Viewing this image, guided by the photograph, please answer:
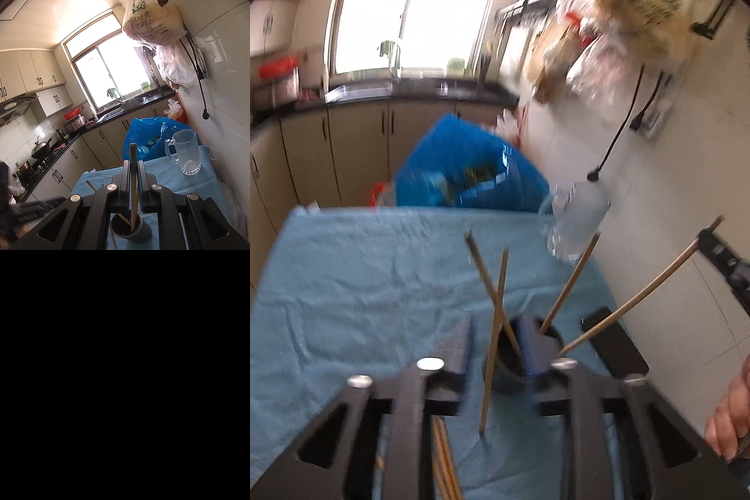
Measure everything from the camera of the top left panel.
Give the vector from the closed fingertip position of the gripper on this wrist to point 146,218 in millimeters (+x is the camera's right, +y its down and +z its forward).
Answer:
(55, 243, 150)

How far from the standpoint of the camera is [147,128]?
0.770 metres

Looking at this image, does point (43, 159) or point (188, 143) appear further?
point (43, 159)

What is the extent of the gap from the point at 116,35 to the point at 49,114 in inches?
66.78

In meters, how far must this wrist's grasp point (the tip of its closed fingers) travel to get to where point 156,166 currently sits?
0.401

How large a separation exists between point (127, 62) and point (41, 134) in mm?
1832

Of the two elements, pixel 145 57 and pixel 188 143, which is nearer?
pixel 188 143

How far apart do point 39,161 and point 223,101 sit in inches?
69.13

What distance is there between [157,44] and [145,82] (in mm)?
1522

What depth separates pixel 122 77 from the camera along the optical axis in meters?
1.914

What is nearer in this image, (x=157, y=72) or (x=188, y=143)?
(x=188, y=143)

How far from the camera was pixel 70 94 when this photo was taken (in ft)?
6.869

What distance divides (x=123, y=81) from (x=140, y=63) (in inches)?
16.24

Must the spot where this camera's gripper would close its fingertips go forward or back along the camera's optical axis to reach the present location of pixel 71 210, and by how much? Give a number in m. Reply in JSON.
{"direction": "back", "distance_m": 0.073}

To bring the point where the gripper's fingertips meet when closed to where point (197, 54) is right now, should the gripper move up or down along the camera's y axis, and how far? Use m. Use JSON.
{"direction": "up", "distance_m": 0.319}

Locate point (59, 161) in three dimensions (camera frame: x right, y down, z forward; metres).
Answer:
(-0.773, 0.409, 1.187)

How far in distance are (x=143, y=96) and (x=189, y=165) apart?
1635mm

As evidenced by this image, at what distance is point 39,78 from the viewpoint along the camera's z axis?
4.490 ft

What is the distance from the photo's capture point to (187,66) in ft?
1.403

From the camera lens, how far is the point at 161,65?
49.8 cm

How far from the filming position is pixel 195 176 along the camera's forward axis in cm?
32.9

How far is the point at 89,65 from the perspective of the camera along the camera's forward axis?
1.930 metres

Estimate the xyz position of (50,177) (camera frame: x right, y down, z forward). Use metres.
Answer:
(-0.801, 0.535, 0.986)

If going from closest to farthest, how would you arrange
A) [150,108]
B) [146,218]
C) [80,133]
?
[146,218] < [150,108] < [80,133]

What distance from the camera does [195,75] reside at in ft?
1.362

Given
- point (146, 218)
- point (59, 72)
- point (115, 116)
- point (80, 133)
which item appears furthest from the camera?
point (59, 72)

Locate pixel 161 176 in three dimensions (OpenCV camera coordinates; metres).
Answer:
(0.142, 0.201, 0.413)
